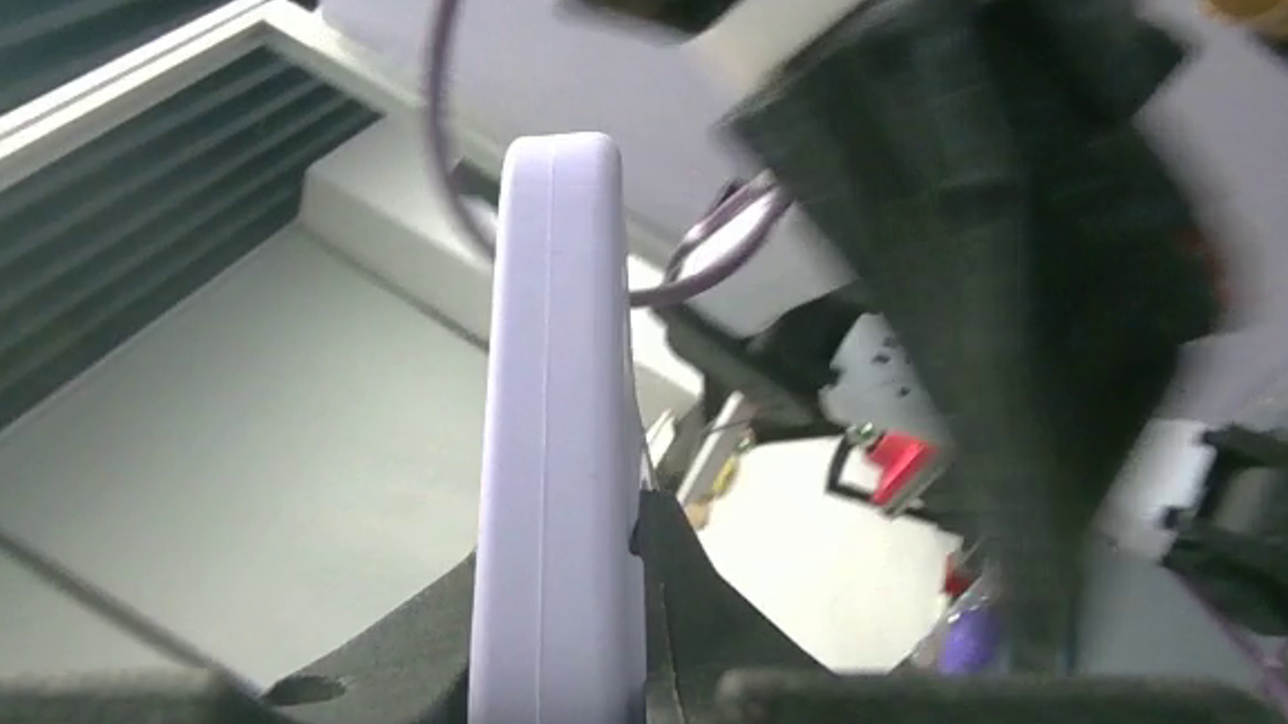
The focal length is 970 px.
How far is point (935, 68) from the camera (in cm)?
18.5
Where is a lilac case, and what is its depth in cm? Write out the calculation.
Location: (555, 682)
Endpoints: (481, 510), (633, 510)
Span in the image = 633 - 481 = 152 px
Actual span ≈ 1.2 cm
Depth = focal length × actual span / span in the image = 970 × 1.2 / 152 = 7.7 cm
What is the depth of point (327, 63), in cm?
90.0
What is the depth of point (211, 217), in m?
3.249
